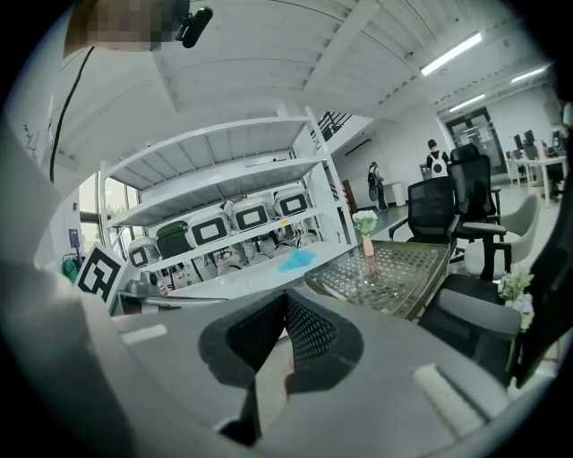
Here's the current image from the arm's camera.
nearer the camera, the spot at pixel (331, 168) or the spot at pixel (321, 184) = spot at pixel (331, 168)
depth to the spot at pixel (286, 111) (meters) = 1.49
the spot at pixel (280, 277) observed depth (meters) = 0.95
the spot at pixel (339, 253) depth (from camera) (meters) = 1.08
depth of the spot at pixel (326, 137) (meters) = 4.31
